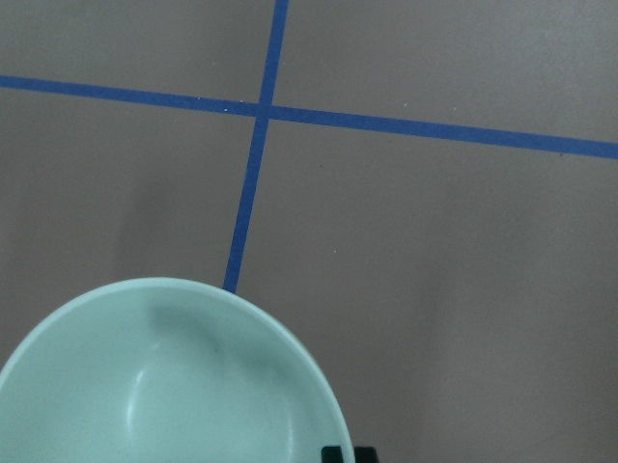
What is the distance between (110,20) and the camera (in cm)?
35.3

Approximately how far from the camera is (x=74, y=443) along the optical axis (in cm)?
17.5

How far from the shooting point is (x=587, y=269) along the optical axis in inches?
10.76

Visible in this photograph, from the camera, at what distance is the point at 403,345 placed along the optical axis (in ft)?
0.946

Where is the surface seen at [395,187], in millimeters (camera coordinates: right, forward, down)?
(58, 299, -28)

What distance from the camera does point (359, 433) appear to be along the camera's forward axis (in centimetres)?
28.8

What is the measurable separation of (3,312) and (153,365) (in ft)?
0.765

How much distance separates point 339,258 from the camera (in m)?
0.301

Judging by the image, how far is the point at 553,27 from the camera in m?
0.290

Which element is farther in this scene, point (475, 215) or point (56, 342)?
point (475, 215)

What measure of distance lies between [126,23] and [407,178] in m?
0.252

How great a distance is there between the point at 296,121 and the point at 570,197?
0.608 feet

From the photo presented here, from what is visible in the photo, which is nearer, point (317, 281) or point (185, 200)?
point (317, 281)

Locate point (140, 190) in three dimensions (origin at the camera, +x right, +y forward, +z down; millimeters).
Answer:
(-126, 333, -30)

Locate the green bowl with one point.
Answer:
(165, 381)

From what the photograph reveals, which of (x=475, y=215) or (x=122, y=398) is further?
(x=475, y=215)

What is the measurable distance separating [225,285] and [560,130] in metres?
0.244

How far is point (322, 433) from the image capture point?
0.181 m
